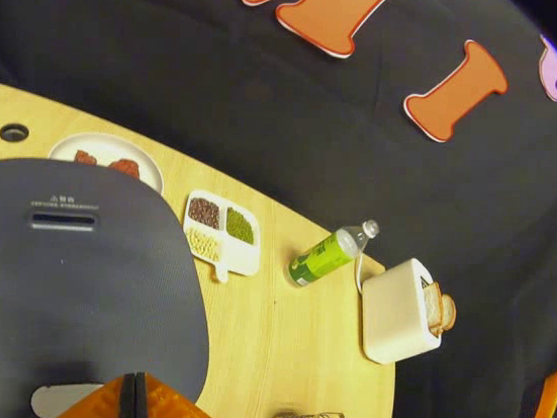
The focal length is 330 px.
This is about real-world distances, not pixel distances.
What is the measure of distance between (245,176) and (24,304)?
2.078ft

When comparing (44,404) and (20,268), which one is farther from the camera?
(20,268)

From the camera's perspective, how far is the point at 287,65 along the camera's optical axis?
54.4cm

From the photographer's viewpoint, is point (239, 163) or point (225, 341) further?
point (239, 163)

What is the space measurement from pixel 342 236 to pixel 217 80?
38.1 cm

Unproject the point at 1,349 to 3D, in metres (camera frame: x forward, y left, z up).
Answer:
(0.114, 0.147, -0.092)

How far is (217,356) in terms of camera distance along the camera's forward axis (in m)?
0.412

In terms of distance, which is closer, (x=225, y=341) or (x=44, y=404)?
(x=44, y=404)

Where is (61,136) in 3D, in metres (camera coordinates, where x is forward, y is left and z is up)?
(0.476, 0.375, 0.166)

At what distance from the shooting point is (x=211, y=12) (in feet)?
1.518

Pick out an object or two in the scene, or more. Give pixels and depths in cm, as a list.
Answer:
- white toaster [399,313]: 64.7 cm
- dark grey rice cooker [56,301]: 15.6 cm
- green bottle [323,252]: 56.4 cm

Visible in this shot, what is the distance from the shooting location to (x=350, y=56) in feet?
1.733

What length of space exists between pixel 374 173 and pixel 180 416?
72.3 centimetres

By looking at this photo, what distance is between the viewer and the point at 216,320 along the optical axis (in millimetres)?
450

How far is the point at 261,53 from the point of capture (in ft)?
1.724

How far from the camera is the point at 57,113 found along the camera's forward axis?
1.663 ft

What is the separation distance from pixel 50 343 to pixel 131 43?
0.586 m

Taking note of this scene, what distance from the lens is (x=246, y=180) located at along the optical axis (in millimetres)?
758
